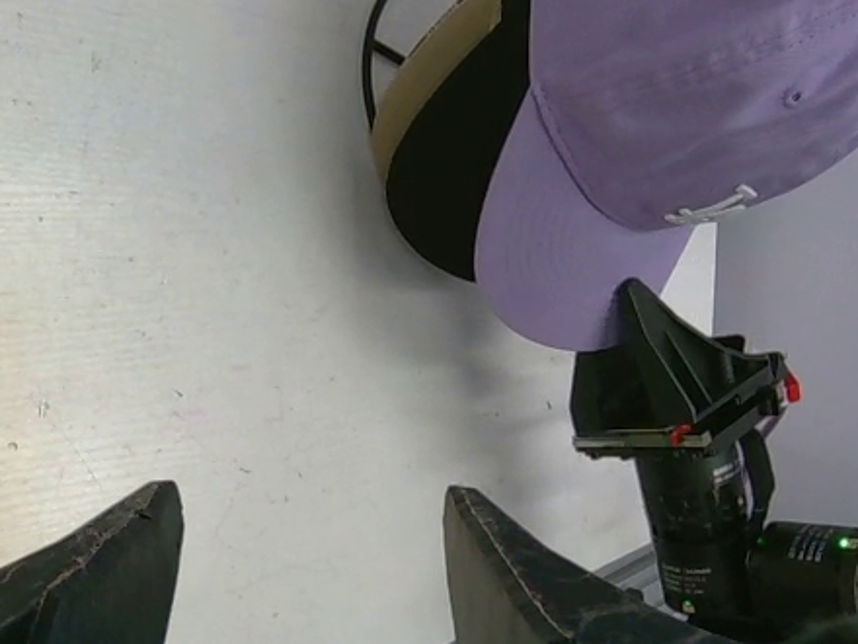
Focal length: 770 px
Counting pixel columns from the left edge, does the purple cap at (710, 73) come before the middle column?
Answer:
no
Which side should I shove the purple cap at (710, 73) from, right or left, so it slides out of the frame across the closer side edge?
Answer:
left
